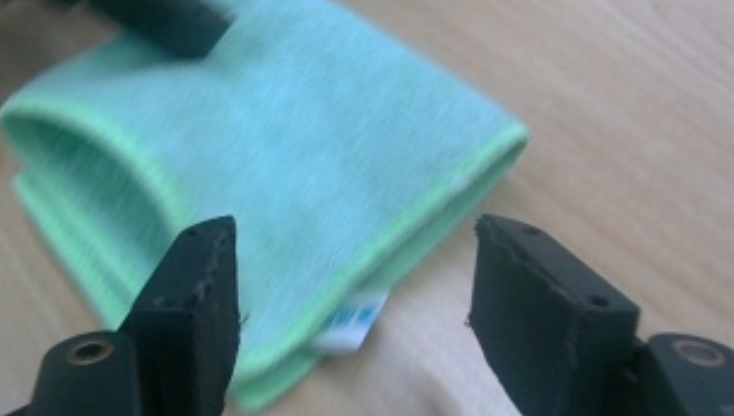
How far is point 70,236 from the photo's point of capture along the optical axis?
0.546 ft

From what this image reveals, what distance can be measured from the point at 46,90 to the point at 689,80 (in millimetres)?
221

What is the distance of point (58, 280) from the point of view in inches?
6.41

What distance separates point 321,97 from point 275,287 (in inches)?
2.52

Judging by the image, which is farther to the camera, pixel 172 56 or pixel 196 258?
pixel 172 56

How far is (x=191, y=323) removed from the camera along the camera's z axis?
0.067 meters

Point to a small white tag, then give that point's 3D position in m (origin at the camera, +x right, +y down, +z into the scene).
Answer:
(357, 323), at (-0.003, 0.031, 0.141)

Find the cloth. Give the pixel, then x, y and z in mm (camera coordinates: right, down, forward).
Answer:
[285,143], at (-26, -20, 162)

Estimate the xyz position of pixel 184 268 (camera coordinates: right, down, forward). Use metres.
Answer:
(-0.028, 0.009, 0.077)

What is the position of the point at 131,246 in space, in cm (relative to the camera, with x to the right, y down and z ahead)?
(-7.5, 1.2, 16.0)

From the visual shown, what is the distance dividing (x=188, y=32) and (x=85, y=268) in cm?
8.3

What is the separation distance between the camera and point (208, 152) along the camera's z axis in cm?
15.8

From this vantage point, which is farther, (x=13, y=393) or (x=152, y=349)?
(x=13, y=393)

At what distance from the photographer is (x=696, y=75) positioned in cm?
20.0

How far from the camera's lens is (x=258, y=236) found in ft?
0.485

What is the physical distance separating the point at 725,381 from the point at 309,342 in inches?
3.79

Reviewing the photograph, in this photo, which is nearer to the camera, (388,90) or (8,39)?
(388,90)

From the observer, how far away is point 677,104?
193mm

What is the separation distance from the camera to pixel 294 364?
0.144m
